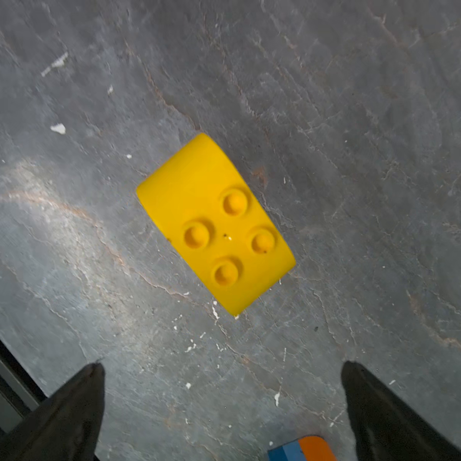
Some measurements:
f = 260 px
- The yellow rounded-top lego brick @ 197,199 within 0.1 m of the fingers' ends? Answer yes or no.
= yes
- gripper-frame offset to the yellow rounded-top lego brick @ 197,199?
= left: 0.010 m, up: 0.058 m, forward: 0.020 m
